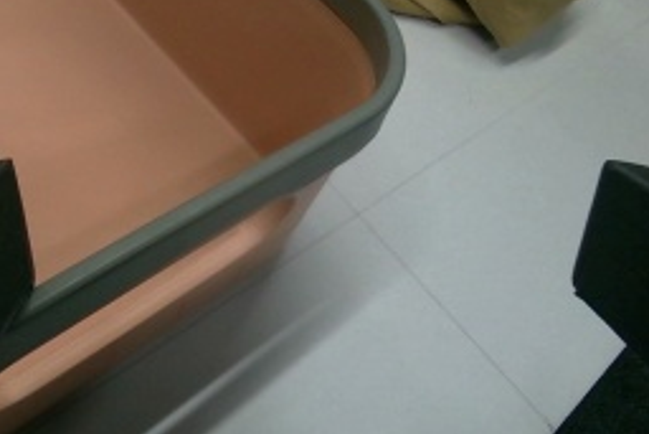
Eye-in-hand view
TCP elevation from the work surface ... 0.094m
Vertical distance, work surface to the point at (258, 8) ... 0.058m
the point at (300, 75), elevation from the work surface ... 0.050m
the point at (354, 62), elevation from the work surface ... 0.072m
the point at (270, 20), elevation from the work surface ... 0.058m
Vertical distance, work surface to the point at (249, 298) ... 0.000m
